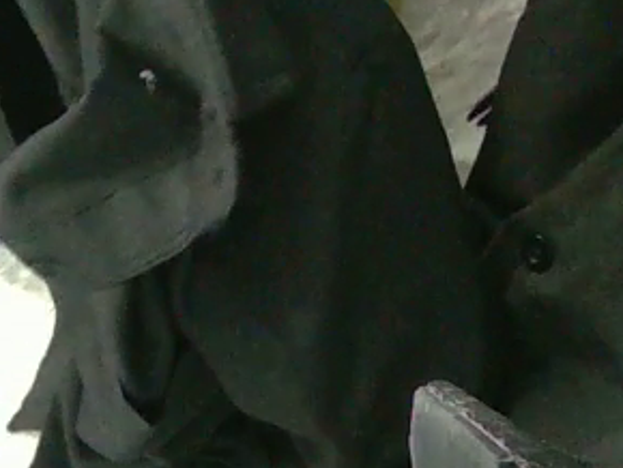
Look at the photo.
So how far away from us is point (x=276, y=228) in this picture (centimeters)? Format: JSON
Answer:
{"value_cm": 23}
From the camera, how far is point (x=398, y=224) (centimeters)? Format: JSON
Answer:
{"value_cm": 25}
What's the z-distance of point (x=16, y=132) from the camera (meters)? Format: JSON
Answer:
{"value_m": 0.30}
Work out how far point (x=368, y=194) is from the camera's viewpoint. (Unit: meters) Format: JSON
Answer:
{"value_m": 0.24}
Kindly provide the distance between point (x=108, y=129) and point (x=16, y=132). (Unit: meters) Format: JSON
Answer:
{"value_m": 0.13}
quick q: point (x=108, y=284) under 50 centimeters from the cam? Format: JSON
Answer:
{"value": true}
